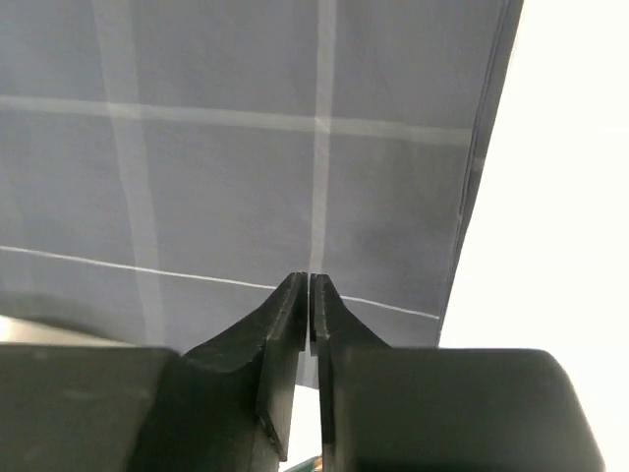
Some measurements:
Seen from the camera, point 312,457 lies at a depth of 0.274 m.
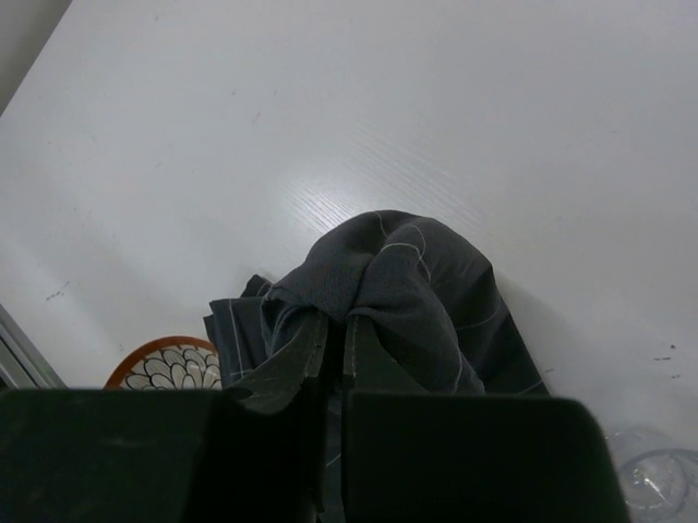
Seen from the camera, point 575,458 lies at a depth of 0.030 m.
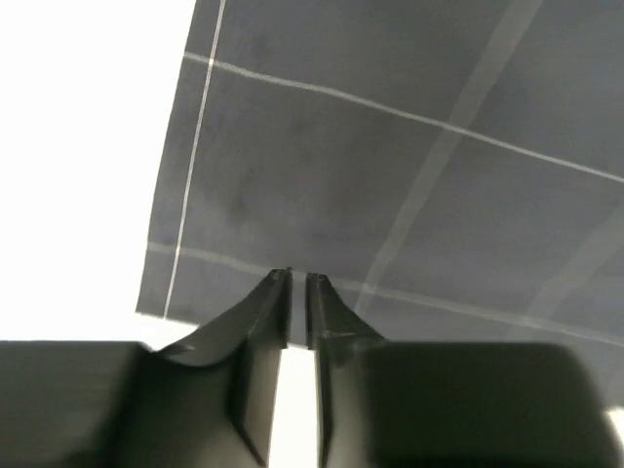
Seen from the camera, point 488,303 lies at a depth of 0.215 m.
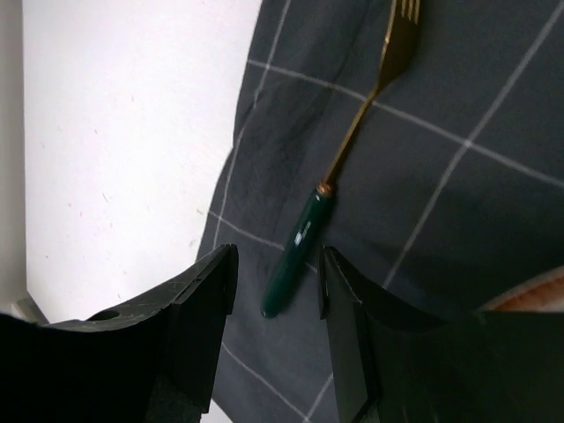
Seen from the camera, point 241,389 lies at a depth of 0.229 m.
